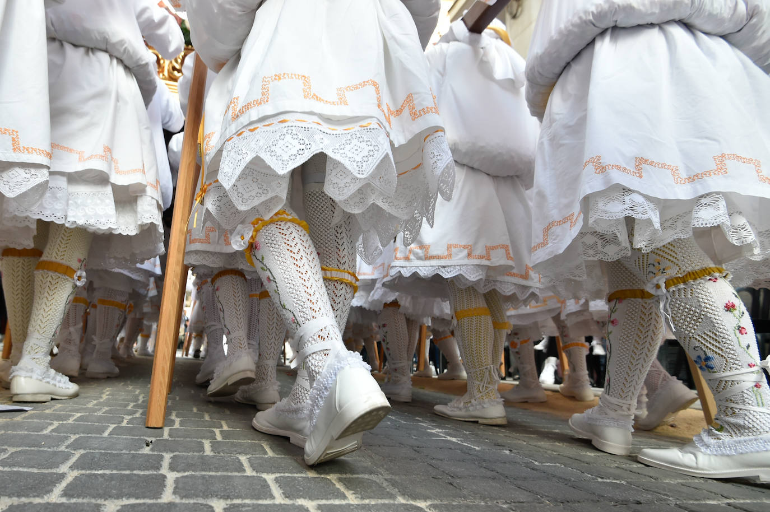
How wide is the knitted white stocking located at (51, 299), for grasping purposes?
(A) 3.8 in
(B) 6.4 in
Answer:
(A)
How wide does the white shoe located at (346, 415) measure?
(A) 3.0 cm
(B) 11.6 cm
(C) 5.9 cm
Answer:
(B)
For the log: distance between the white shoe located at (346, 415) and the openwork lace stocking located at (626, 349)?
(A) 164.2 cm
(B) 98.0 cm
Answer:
(B)
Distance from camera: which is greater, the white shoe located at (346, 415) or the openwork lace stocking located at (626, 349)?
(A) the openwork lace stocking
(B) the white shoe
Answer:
(A)
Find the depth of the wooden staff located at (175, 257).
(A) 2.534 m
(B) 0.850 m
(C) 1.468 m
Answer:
(C)
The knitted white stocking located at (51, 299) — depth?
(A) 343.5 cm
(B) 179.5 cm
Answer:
(B)
